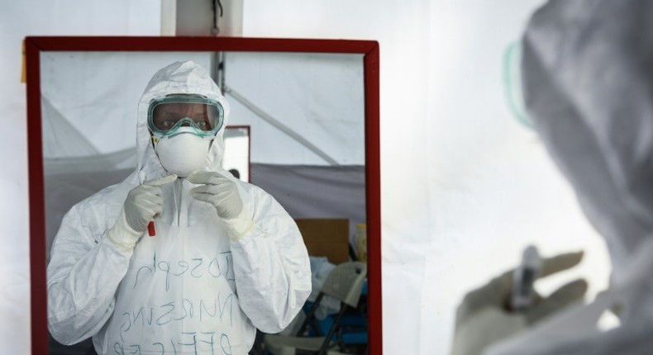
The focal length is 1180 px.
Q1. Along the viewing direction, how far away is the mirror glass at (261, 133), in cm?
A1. about 183.8 centimeters

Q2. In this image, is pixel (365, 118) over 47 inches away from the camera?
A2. yep

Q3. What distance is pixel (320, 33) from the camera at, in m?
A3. about 1.896 meters

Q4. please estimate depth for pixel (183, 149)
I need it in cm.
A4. about 175.1 centimeters

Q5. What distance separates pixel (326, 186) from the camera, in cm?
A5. about 185.0 centimeters

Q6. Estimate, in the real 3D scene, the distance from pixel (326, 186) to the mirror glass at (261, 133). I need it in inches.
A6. about 5.1 inches

